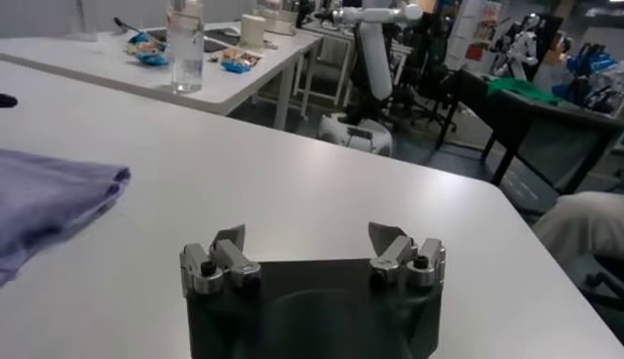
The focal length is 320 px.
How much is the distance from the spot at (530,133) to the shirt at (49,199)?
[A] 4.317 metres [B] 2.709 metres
B
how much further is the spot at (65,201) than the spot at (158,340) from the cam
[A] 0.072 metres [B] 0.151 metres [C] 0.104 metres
C
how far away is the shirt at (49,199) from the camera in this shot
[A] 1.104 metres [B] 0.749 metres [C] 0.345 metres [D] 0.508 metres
C
